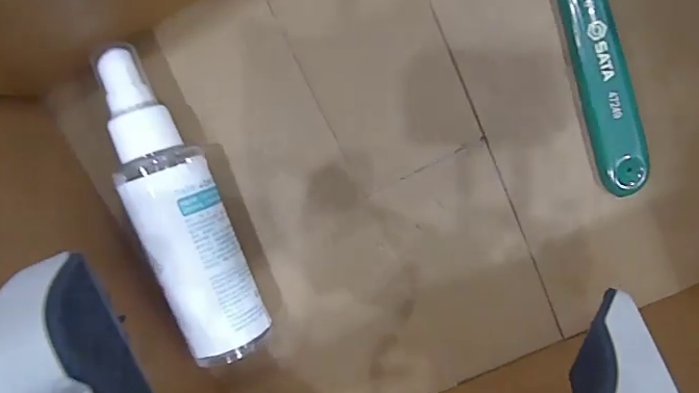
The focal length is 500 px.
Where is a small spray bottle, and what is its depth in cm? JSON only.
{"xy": [177, 213], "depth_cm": 20.6}
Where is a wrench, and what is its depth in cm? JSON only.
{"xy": [587, 28], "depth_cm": 20.2}
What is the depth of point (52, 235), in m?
0.202
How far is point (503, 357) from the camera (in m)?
0.257
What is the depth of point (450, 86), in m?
0.221
